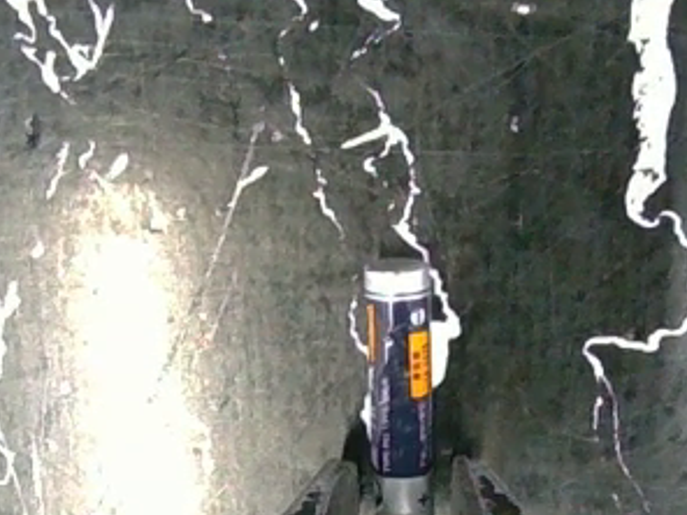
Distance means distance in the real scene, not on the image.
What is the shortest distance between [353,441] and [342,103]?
0.05 meters

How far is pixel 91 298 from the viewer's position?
0.15 m

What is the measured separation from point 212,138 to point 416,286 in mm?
39

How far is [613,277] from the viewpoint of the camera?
0.14 m

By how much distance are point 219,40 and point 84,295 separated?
0.05 metres

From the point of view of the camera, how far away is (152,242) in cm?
14.7

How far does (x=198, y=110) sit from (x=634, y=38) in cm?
6.5

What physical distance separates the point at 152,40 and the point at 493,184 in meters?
0.06

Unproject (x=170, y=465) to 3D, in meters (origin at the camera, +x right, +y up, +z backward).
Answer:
(-0.029, -0.036, -0.154)

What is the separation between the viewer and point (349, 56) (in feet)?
0.45

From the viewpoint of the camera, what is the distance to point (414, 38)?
136 millimetres

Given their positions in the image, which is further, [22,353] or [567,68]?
[22,353]

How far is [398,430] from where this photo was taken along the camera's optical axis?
0.460 feet

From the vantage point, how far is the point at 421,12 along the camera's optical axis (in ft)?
0.44

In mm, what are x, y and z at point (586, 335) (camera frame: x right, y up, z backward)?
(38, -12, -141)

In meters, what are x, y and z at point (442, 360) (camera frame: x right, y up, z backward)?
(0.016, -0.017, -0.145)

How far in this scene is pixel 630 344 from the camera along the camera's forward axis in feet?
0.46

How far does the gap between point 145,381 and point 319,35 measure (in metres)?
0.06

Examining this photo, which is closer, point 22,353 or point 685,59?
point 685,59

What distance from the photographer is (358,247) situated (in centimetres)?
14.3
